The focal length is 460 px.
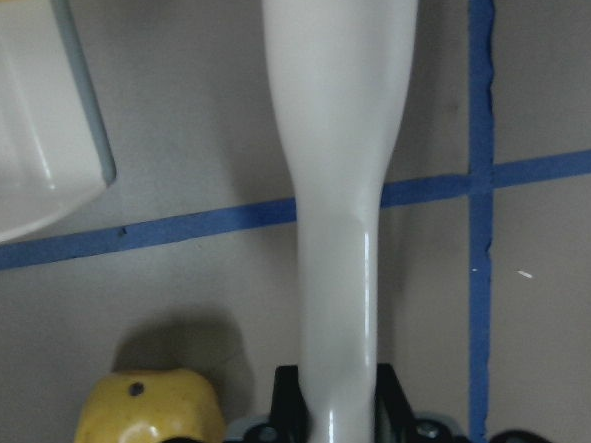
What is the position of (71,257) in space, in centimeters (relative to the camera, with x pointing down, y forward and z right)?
(1.4, 17.5, -8.4)

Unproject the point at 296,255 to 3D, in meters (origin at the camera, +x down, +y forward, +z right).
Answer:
(0.013, 0.183, 0.000)

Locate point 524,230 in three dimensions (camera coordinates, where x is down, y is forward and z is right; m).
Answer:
(0.004, 0.188, 0.094)

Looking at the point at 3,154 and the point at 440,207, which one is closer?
the point at 3,154

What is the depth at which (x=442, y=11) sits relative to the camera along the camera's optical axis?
0.156 m

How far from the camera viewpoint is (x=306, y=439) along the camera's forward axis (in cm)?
13.3

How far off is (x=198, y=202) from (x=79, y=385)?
0.097 m

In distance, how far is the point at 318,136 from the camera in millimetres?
122

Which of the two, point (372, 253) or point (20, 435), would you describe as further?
point (20, 435)

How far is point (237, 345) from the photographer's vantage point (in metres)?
0.196

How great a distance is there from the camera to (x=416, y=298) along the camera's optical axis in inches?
7.68

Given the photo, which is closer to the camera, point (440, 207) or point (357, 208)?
point (357, 208)

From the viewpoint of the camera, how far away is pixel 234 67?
0.157 m

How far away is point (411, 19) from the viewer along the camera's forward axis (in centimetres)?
12.0

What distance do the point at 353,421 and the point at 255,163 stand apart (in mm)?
92

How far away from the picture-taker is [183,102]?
15.9cm

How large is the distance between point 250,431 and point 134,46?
0.122 m

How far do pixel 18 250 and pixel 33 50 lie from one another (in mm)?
72

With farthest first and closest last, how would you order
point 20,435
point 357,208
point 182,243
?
point 20,435 > point 182,243 > point 357,208

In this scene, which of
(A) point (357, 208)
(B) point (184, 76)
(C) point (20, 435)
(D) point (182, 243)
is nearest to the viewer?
(A) point (357, 208)

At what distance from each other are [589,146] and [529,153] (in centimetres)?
2.5

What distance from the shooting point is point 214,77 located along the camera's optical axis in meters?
0.157

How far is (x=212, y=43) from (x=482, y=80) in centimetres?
9.6
